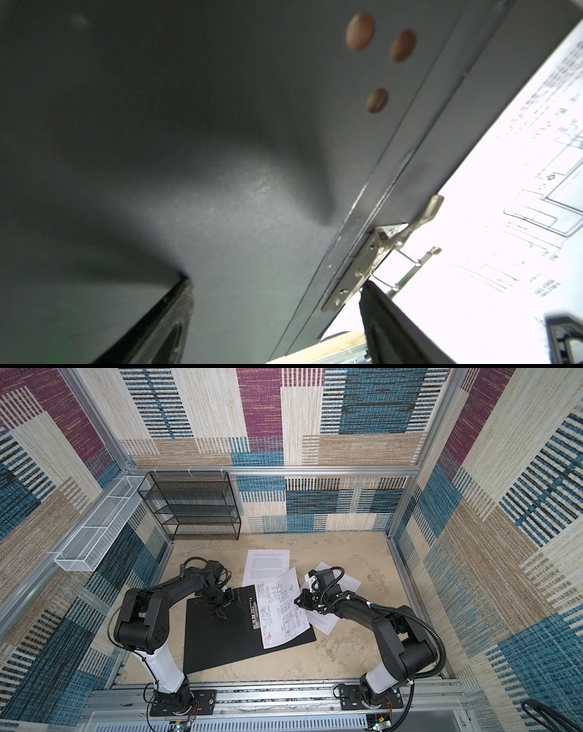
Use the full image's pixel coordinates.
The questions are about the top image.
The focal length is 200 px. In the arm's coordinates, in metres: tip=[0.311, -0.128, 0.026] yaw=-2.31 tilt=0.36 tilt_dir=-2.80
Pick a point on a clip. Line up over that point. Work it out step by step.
Clip: pixel (372, 258)
Spot straight below the gripper: (272, 263)
Gap right in the picture ~ 0.066 m
Gap up in the picture ~ -0.021 m, ignoring height (the point only appears above the landing spot because of the viewpoint)
Picture right, in the arm's axes = (cos(yaw), sin(yaw)) = (cos(-2.31), sin(-2.31)) = (-0.674, -0.739)
Picture up, in the arm's axes = (-sin(yaw), cos(yaw)) = (0.739, -0.674)
Move = gap right * picture right + gap up * picture up = 0.066 * (-0.674, -0.739) + (-0.021) * (0.739, -0.674) = (-0.060, -0.035) m
New position = tip + move = (0.311, -0.128) + (-0.060, -0.035) = (0.251, -0.163) m
Distance to move = sqrt((-0.060)**2 + (-0.035)**2) = 0.069 m
Lined up already (within 0.02 m)? 0.069 >= 0.02, so no
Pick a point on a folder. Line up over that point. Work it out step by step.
Folder: pixel (220, 157)
Spot straight below the gripper: (272, 263)
Gap right in the picture ~ -0.015 m
Gap up in the picture ~ 0.064 m
Picture right, in the arm's axes = (cos(yaw), sin(yaw)) = (cos(-2.31), sin(-2.31)) = (-0.674, -0.739)
Picture up, in the arm's axes = (-sin(yaw), cos(yaw)) = (0.739, -0.674)
Move = gap right * picture right + gap up * picture up = -0.015 * (-0.674, -0.739) + 0.064 * (0.739, -0.674) = (0.057, -0.032) m
New position = tip + move = (0.311, -0.128) + (0.057, -0.032) = (0.368, -0.160) m
Distance to move = sqrt(0.057**2 + (-0.032)**2) = 0.065 m
Lined up already (within 0.02 m)? 0.065 >= 0.02, so no
